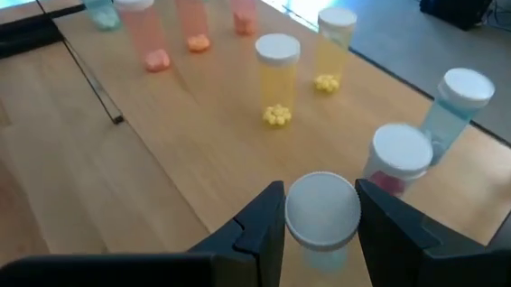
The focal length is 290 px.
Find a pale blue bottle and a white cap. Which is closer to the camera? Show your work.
Pale blue bottle: pixel (466, 88), depth ~ 15.4 cm
White cap: pixel (321, 201), depth ~ 9.7 cm
Comparison: 9.7 < 15.4
Closer to the camera: white cap
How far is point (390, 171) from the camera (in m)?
0.138
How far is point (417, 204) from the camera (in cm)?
18.0
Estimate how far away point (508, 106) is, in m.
1.781
